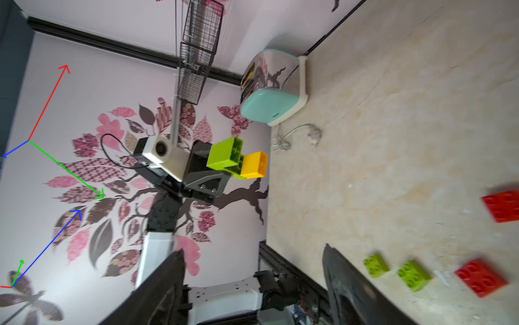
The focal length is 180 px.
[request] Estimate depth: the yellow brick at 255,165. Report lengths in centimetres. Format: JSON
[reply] {"value_cm": 26}
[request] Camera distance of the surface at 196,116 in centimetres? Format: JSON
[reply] {"value_cm": 84}
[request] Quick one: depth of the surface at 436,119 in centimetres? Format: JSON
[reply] {"value_cm": 31}
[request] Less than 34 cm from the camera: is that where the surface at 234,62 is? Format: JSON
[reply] {"value": false}
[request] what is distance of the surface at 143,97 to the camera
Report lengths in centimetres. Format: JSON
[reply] {"value_cm": 77}
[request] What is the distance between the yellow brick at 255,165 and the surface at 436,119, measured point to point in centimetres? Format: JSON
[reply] {"value_cm": 32}
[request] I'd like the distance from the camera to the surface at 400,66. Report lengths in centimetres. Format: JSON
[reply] {"value_cm": 37}
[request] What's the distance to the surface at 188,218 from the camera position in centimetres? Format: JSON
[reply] {"value_cm": 79}
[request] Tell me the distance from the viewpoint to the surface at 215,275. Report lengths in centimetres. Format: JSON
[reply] {"value_cm": 81}
